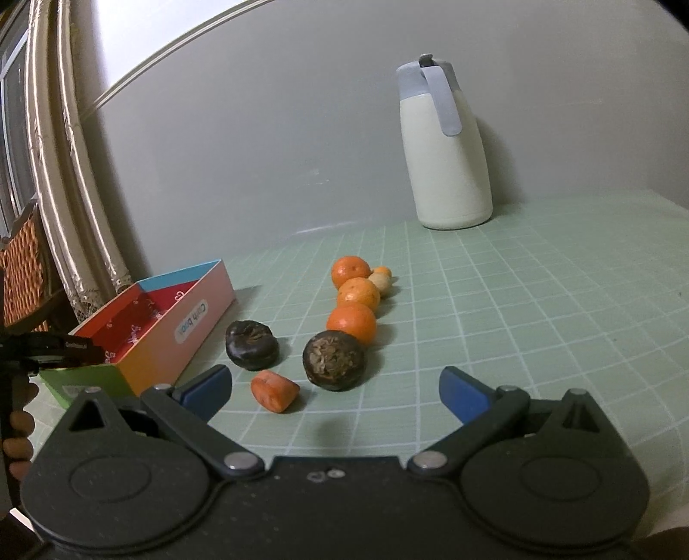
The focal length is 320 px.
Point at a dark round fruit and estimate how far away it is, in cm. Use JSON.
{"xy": [334, 360], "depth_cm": 21.4}
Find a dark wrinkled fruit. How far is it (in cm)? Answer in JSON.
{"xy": [252, 345], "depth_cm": 26.9}
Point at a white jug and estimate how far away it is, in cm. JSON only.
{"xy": [446, 151], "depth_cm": 41.9}
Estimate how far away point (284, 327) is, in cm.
33.3
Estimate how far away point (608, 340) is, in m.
0.173
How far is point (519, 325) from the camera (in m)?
0.230
